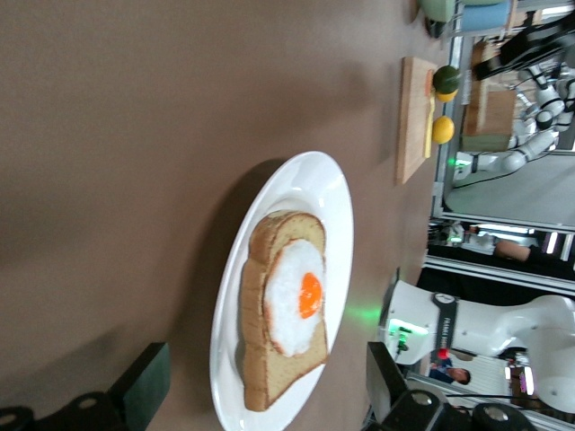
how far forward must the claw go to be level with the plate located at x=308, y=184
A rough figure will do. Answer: 13 cm.
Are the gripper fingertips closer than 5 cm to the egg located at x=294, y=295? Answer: No.
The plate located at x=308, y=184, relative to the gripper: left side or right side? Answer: Right.
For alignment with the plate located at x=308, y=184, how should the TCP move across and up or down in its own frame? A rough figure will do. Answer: Right 2 cm; up 8 cm.
